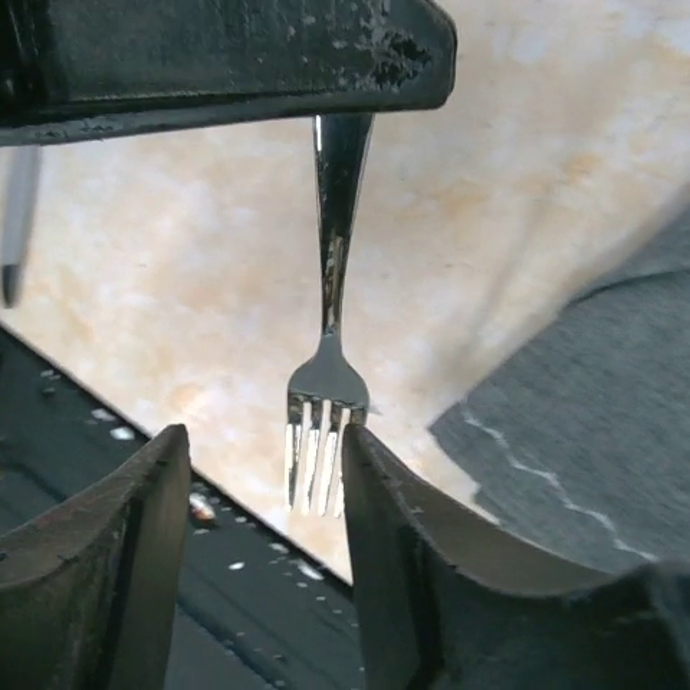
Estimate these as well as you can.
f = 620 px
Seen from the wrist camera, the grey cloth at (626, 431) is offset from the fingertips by 12.9 centimeters right.
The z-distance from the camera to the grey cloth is 22.5 centimeters.
